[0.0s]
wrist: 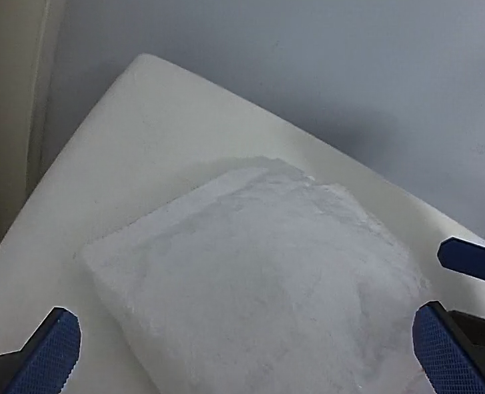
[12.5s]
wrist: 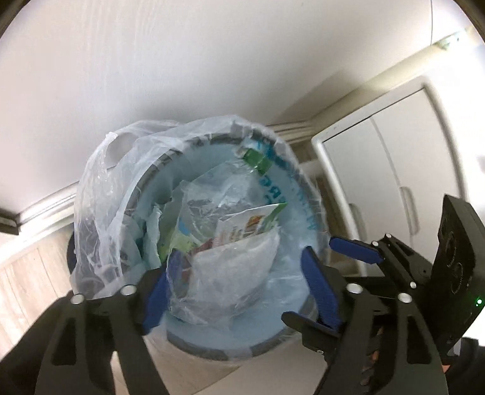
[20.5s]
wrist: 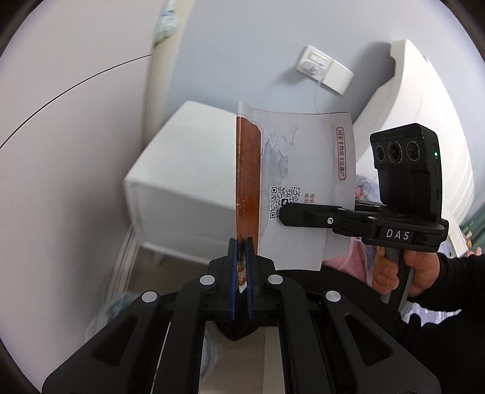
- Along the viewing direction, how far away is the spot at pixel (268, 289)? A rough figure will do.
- 8 centimeters
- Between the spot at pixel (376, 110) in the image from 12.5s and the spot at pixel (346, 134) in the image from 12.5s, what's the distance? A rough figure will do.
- 8 centimeters
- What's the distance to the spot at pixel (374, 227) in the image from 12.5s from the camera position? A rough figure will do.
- 33 centimeters
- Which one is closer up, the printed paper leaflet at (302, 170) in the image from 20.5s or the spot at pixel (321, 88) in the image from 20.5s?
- the printed paper leaflet at (302, 170) in the image from 20.5s
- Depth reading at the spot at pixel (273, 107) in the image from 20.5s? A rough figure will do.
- 60 centimeters
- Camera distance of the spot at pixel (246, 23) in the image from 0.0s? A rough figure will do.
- 28 centimeters
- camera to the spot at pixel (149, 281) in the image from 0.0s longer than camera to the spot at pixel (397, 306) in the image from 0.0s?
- no
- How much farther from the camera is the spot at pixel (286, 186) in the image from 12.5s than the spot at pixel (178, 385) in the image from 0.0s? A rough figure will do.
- 13 centimeters
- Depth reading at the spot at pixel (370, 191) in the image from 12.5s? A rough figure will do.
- 32 centimeters
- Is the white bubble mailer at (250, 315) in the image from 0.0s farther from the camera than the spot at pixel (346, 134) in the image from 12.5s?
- no
